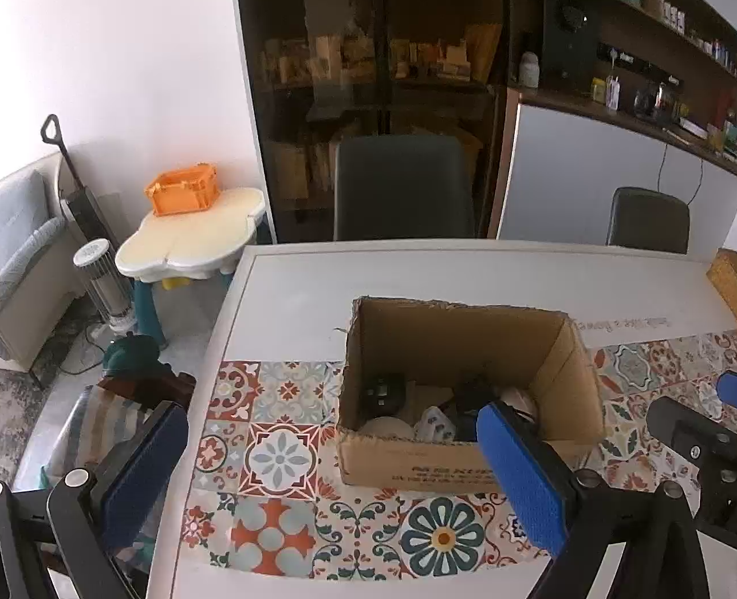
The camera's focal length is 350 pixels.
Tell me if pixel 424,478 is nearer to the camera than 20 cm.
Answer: No.
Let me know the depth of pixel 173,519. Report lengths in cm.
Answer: Depth: 29.7 cm.
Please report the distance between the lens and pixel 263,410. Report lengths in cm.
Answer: It's roughly 42.0 cm from the lens.
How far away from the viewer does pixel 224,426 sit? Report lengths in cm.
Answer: That's 39.9 cm.
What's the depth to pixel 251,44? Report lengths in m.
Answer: Maybe 0.844 m.
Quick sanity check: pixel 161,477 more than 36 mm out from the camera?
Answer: Yes.
